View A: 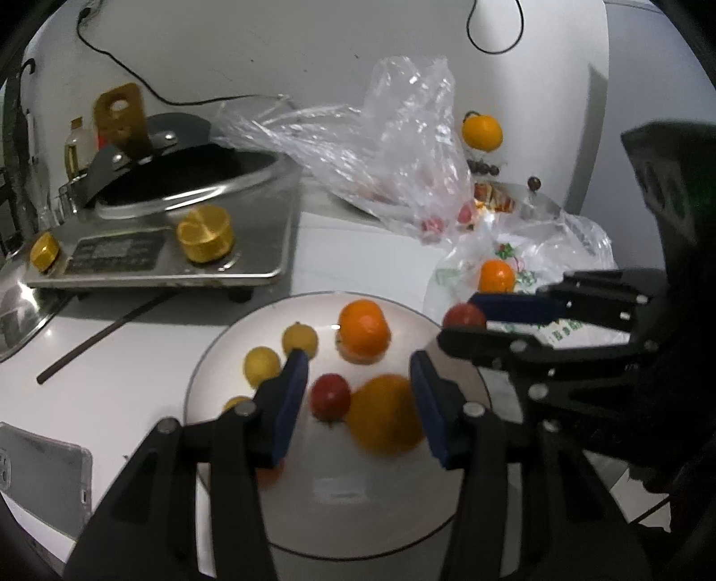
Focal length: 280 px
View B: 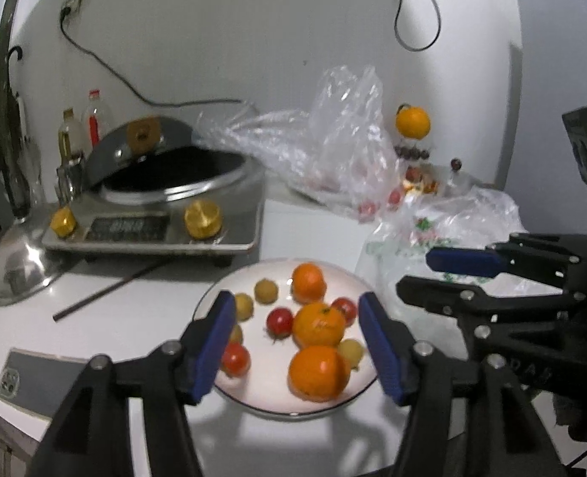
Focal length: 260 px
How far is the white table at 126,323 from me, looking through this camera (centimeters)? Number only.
23
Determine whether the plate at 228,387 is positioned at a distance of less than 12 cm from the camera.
no
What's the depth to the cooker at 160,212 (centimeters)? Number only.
29
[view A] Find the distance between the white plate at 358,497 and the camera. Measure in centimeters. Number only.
11
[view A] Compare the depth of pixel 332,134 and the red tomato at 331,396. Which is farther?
pixel 332,134
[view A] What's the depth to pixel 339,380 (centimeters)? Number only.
15
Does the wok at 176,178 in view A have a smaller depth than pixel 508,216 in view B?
yes
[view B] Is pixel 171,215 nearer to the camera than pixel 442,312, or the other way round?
pixel 442,312
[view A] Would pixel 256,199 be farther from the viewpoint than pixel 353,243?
no
